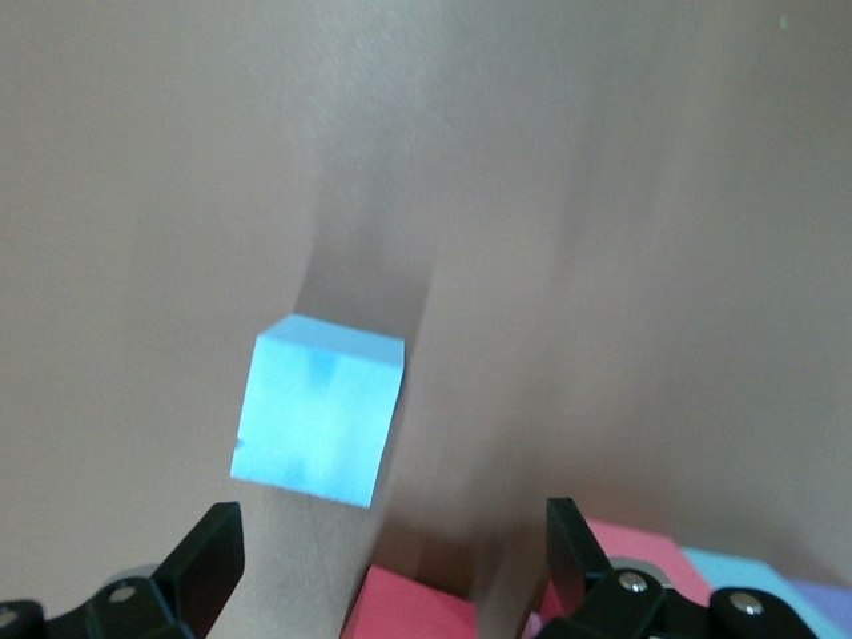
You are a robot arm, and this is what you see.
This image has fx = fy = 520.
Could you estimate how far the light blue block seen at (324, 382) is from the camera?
21 centimeters
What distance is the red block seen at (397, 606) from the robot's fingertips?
12 centimeters
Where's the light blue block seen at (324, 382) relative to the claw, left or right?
left
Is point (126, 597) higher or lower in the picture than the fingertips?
lower
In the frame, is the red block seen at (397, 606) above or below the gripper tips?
below
